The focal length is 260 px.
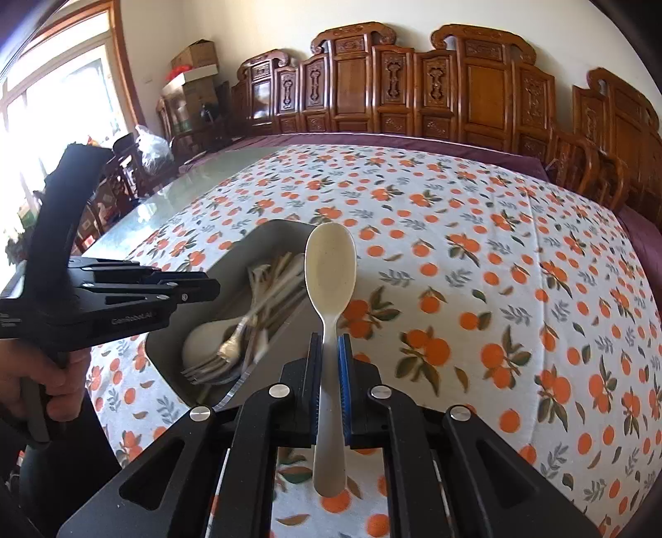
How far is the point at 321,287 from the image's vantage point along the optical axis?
147 millimetres

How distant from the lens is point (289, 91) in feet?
4.222

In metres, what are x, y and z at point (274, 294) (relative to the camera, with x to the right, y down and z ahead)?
(-0.056, 0.015, 0.256)

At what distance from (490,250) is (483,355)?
15.3cm

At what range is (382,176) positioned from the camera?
46.6 centimetres

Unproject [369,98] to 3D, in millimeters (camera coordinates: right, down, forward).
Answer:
(209, -943, 1073)

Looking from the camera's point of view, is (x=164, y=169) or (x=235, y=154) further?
(x=164, y=169)

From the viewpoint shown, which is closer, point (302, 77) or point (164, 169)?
point (302, 77)

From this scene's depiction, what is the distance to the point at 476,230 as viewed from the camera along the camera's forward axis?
0.309 metres

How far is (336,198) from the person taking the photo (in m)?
0.420

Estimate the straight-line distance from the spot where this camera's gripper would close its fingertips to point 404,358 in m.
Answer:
0.102

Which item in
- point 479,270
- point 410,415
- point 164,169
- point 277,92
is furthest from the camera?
point 164,169

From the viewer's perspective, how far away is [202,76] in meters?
1.305

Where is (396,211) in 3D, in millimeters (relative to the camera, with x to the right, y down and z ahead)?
(100, -101, 365)

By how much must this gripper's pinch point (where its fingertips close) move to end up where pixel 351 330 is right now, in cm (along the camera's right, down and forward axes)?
(1.9, 1.0, 10.3)

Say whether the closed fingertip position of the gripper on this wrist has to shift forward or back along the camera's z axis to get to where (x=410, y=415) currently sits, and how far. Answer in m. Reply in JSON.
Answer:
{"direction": "back", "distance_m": 0.063}

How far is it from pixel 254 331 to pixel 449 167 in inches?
20.04

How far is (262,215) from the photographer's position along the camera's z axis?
417mm

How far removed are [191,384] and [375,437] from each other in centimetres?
21.1

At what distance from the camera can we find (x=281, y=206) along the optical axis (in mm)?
428

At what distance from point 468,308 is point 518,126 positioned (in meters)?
1.119

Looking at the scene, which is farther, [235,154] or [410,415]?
[235,154]

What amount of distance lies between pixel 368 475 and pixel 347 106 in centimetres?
149.4

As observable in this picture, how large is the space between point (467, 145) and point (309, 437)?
1.214 meters

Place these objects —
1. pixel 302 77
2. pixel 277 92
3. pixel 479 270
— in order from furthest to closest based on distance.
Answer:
pixel 277 92, pixel 302 77, pixel 479 270

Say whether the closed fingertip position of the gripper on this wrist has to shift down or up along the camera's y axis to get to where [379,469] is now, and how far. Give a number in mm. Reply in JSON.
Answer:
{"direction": "down", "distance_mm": 98}

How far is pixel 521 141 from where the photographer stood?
2.515ft
